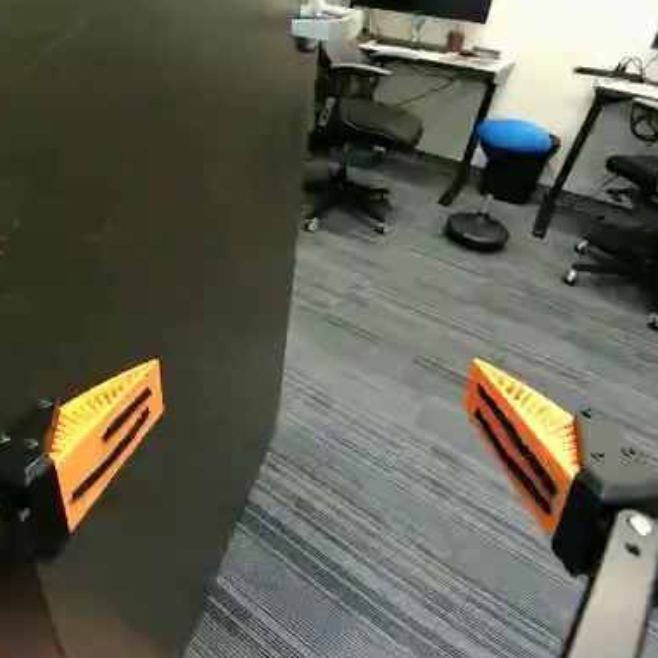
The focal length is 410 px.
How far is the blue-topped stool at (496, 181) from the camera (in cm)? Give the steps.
True span ~ 61.7 cm
Opposite edges: (464, 245), (526, 122)
Apparent span = sqrt((526 - 464)**2 + (245 - 122)**2) = 138 px
Depth = focal length * true span / apparent span = 410 * 61.7 / 138 = 183.3 cm
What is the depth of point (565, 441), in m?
0.128
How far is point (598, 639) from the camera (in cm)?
7.8
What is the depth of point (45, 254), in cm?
22.0
